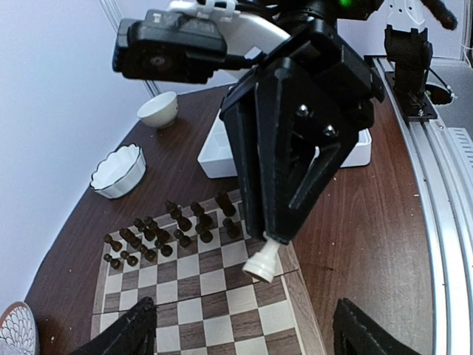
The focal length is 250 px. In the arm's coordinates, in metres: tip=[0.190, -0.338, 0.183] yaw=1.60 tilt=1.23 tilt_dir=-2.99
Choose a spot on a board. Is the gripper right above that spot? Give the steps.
Board: at (214, 310)
Spot straight below the gripper: (295, 350)
Gap right in the picture ≈ -0.082 m
Gap up in the picture ≈ 0.047 m
Picture right, in the arm's axes = (cos(yaw), sin(yaw)) = (cos(1.60), sin(1.60)) = (-0.029, 1.000)
Picture up, in the arm's axes = (-sin(yaw), cos(yaw)) = (-1.000, -0.029)
Move = gap right × picture right + gap up × picture up = -0.082 × (-0.029, 1.000) + 0.047 × (-1.000, -0.029) = (-0.045, -0.083) m
Target = tip + move = (0.190, -0.338) + (-0.045, -0.083) = (0.145, -0.421) m
Distance to move = √((-0.045)² + (-0.083)²) = 0.094 m
Lined up (within 0.02 m)? 0.094 ≥ 0.02, so no
